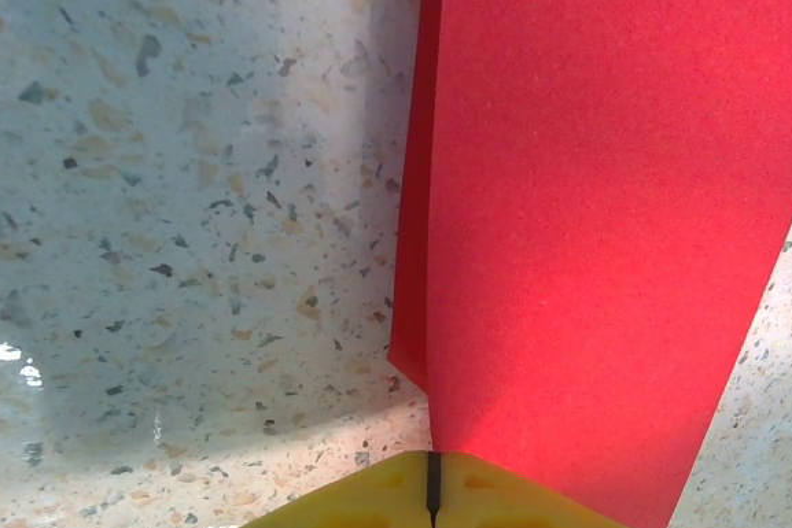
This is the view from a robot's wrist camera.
From the current fingertip position, the red sheet at (622, 120) is reached by moving 1 in right, 2 in up and 1 in forward.
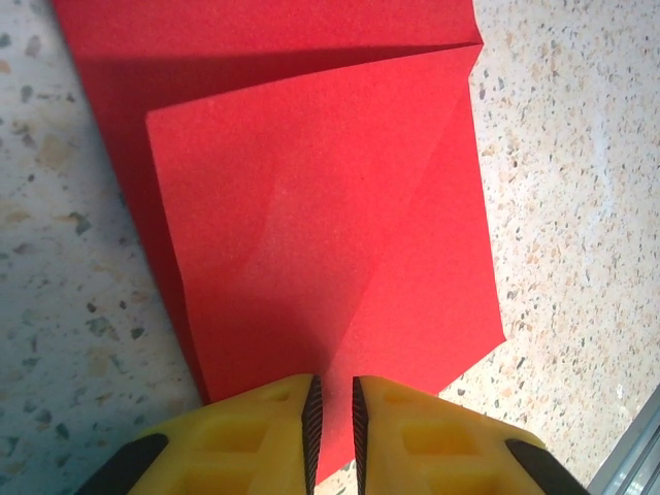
From the current fingertip position, the red paper at (303, 186) is reached by moving 0 in left, 2 in up and 0 in forward.
